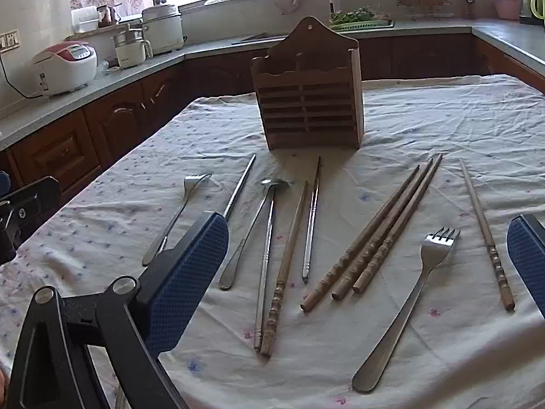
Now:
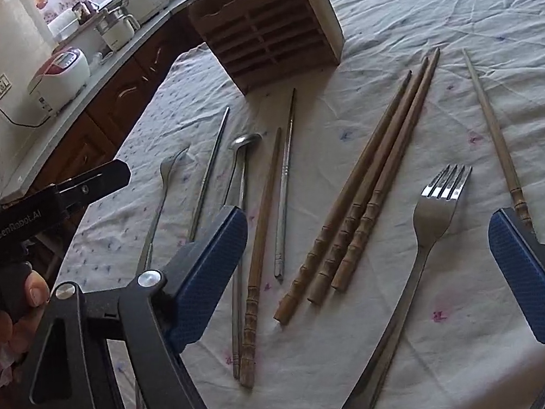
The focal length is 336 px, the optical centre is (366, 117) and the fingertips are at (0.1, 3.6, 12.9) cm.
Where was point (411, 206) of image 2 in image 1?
[416, 246]
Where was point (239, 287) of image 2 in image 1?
[266, 283]
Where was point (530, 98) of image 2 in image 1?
[505, 195]
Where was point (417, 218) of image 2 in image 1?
[424, 252]
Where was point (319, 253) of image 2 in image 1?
[344, 265]
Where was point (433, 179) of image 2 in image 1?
[432, 232]
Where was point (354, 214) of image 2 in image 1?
[373, 245]
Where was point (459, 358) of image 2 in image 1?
[450, 339]
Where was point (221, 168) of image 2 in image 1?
[248, 197]
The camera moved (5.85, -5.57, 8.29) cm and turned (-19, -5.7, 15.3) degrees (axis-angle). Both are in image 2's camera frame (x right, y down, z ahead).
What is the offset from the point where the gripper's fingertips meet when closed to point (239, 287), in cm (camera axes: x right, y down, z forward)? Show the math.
Match in image 1: (266, 283)
Lens distortion: large, but it has little effect on this depth
Corrected for the turn = (266, 283) rotated by (19, 5.7, -15.3) degrees = (337, 173)
Parallax in y = 173 − 287 = -114 px
Pixels from centre = 173 − 117 = 56 px
Depth = (focal length × move down − pixels from centre × move ahead) ÷ parallax = (336 × (-5.57) − 56 × 8.29) ÷ (-114) = (-1871.52 − 464.24) ÷ (-114) = -2335.76 ÷ (-114) = 20.5 cm
Right of the camera ≈ -9.0 cm
Down from the camera ≈ 12.2 cm
From the fingertips = (right, down, depth) − fingertips = (-9.0, 12.2, 20.5) − (0.1, 3.6, 12.9) = (-9.1, 8.6, 7.6) cm
If I closed now, would that point be between the fingertips? no
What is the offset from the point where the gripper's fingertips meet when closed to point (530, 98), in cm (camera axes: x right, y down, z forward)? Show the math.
Match in image 1: (505, 195)
Lens distortion: too large to triangulate
Depth ≈ 23.0 cm
Right of the camera ≈ 12.3 cm
Down from the camera ≈ -1.4 cm
From the fingertips = (right, down, depth) − fingertips = (12.3, -1.4, 23.0) − (0.1, 3.6, 12.9) = (12.2, -5.0, 10.1) cm
If I closed now, would that point be between the fingertips? no
